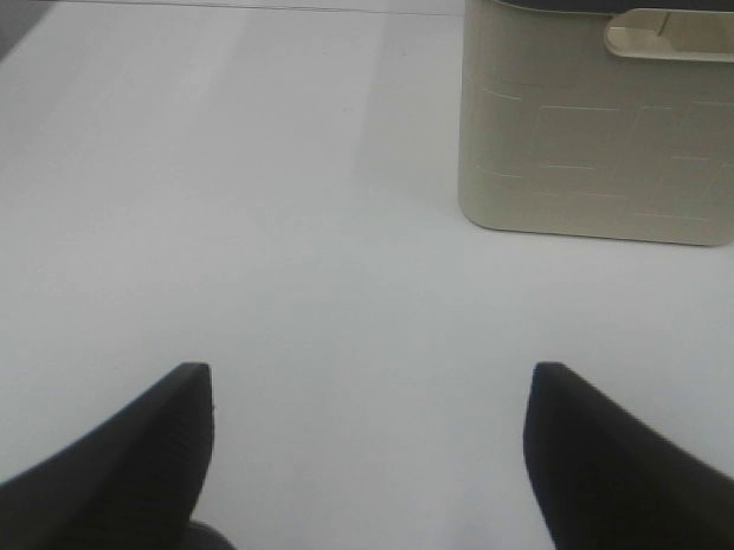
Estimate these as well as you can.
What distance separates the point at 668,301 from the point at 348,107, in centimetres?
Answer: 32.7 cm
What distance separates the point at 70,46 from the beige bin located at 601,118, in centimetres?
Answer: 54.9 cm
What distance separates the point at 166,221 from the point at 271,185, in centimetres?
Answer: 9.0 cm
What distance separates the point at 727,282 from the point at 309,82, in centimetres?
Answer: 40.9 cm
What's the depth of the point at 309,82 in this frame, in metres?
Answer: 0.591 m
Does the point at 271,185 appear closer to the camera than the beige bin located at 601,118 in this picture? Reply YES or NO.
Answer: NO
